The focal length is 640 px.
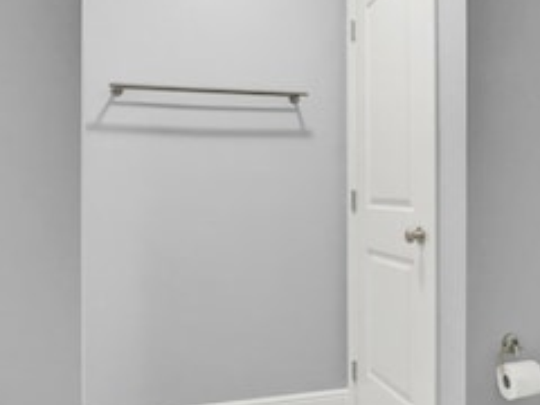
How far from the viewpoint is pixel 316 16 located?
9.78 ft

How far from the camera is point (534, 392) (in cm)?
188

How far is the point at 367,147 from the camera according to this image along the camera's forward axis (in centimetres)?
275

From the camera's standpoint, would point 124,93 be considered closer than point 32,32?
No

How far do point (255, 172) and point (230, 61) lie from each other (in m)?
0.51

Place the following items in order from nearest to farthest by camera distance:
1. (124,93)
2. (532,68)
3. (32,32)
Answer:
(32,32) < (532,68) < (124,93)

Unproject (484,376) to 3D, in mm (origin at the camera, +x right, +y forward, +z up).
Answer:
(672, 1945, -537)

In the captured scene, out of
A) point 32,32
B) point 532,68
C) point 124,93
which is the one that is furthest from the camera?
point 124,93

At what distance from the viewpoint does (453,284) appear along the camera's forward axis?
2004 mm

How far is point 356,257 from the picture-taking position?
290cm

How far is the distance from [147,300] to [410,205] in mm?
1219

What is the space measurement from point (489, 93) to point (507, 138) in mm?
155

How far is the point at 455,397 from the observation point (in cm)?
200

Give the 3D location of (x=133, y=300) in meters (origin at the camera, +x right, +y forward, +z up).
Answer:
(-0.56, 2.83, -0.41)

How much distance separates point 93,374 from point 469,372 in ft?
5.22

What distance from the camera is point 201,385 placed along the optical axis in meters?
2.89

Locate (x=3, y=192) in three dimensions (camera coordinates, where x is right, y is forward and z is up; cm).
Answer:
(-55, 142, 2)

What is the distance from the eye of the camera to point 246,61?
115 inches

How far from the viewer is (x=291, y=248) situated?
297 cm

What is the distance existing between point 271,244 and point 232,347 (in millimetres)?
485

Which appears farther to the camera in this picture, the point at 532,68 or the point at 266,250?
the point at 266,250

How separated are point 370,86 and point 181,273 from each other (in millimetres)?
1151

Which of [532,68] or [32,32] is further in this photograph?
[532,68]
